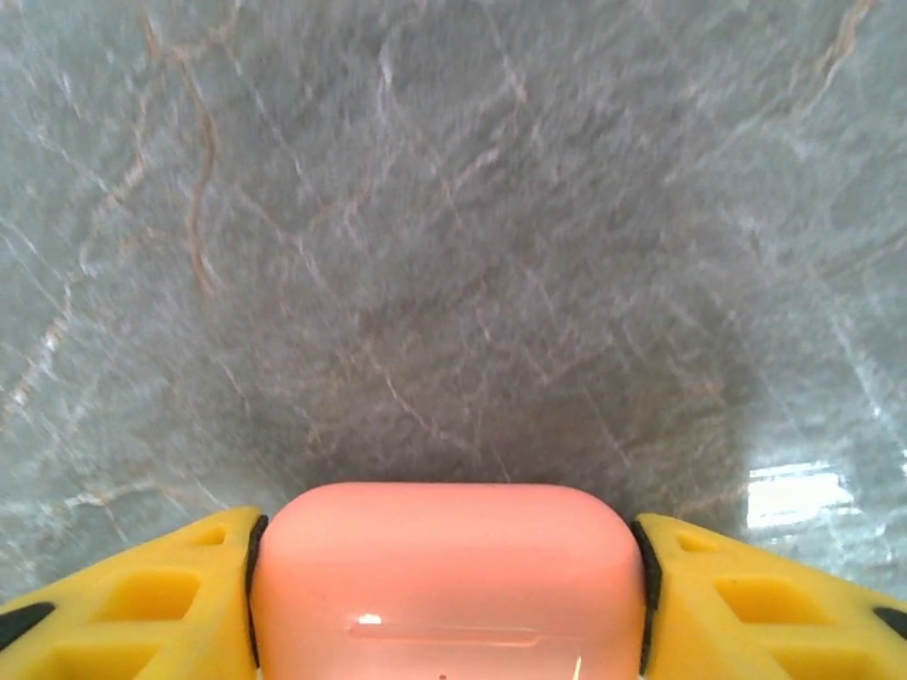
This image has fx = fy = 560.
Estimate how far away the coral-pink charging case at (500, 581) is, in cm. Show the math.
True span ≈ 5.4 cm
Edge pixels: (254, 581), (641, 581)
Span in the image = 641 − 254 = 387 px
Depth = focal length × true span ÷ span in the image = 560 × 5.4 ÷ 387 = 7.8 cm
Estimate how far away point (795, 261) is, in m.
0.079
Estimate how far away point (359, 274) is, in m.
0.092
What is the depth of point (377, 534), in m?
0.078
